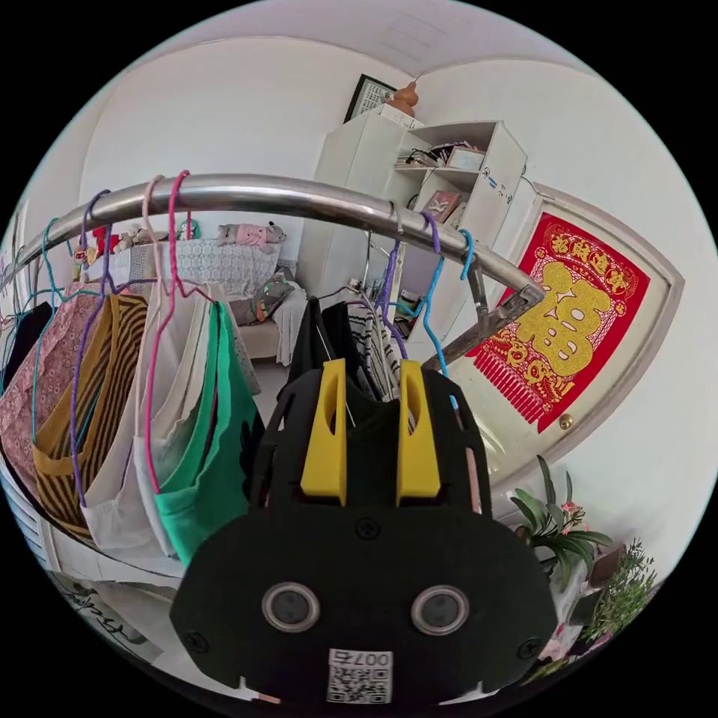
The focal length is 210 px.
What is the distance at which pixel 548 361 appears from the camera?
653 millimetres

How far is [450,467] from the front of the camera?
6.3cm

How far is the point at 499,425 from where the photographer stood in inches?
34.99

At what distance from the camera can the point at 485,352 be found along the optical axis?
90.0 cm

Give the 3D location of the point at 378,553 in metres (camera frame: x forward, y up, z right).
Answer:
(0.039, -0.045, 0.004)

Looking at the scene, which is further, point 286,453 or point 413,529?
point 286,453

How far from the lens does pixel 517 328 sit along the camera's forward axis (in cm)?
74.2

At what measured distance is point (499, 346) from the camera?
834 millimetres

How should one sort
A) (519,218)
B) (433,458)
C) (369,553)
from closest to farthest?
1. (369,553)
2. (433,458)
3. (519,218)

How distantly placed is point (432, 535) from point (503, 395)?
1.059m

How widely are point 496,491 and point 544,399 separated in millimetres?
541

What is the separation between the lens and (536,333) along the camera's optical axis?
0.677 metres

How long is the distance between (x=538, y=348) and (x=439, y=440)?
3.089ft

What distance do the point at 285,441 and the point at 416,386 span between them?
0.061 meters

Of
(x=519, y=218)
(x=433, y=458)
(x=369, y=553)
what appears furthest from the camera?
(x=519, y=218)

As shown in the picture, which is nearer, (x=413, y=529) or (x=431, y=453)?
(x=413, y=529)

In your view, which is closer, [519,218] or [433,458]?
[433,458]

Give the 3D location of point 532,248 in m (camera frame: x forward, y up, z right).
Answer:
(0.605, 0.484, 0.714)

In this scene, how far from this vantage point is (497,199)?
0.572 meters

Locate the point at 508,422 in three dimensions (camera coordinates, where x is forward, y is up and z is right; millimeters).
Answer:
(846, -271, 723)

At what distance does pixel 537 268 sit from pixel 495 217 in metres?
0.271

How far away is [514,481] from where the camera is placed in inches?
30.47

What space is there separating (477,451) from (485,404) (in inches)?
42.57
